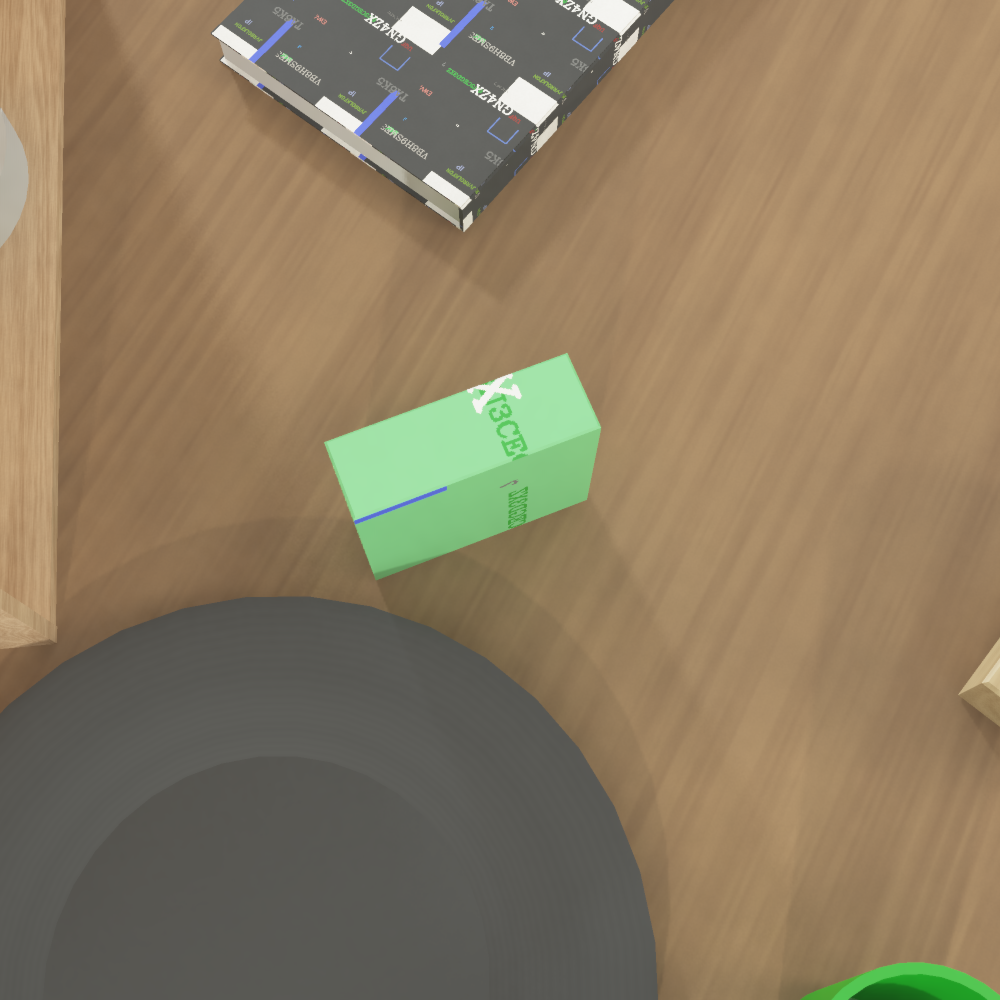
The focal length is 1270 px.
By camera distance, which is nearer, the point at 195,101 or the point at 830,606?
the point at 830,606

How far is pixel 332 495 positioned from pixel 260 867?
136 mm

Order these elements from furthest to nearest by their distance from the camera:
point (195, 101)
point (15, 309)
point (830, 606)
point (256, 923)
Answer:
point (195, 101) → point (15, 309) → point (830, 606) → point (256, 923)

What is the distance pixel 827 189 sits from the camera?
20.37 inches

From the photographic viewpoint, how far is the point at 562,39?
519 mm

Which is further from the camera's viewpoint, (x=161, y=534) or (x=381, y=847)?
(x=161, y=534)

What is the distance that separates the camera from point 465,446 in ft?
1.320

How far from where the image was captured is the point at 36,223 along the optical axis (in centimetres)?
50.6

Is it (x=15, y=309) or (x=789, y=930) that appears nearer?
(x=789, y=930)

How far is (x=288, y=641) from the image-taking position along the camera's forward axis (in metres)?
0.443

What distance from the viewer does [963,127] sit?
527mm

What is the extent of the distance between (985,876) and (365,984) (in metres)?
0.213

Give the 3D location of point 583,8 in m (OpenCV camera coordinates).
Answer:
(0.035, -0.203, 0.524)

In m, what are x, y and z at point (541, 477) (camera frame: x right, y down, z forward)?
(0.014, -0.008, 0.428)

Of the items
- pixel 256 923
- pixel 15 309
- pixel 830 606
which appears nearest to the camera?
pixel 256 923

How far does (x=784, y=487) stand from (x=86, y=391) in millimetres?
270

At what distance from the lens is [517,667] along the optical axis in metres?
0.455

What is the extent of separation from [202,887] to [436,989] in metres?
0.086

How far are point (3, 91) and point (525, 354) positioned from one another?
0.806 ft

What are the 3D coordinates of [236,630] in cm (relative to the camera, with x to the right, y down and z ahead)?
(-9.2, 4.6, 44.4)

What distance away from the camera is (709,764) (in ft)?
1.457

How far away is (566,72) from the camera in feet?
1.687
